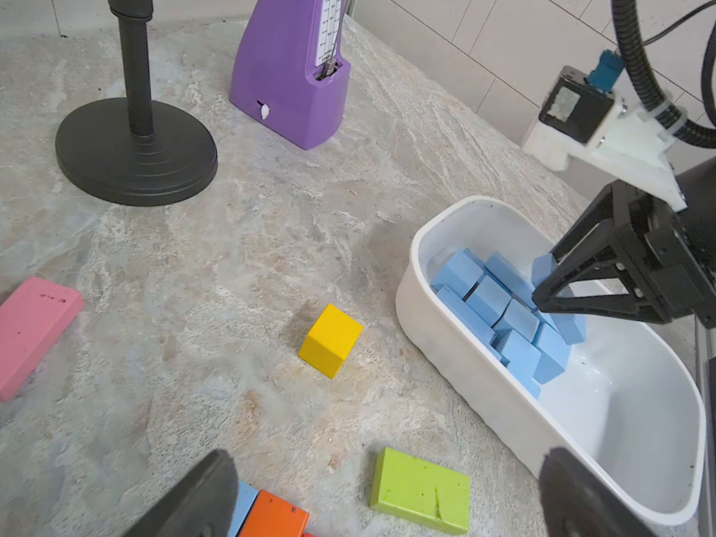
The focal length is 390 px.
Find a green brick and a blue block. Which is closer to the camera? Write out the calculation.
Green brick: at (420, 490), depth ≈ 23.0 cm
Blue block: at (490, 299), depth ≈ 32.2 cm
Depths: 23.0 < 32.2
Answer: green brick
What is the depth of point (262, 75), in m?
0.375
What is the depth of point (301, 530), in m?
0.197
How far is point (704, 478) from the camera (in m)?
0.336
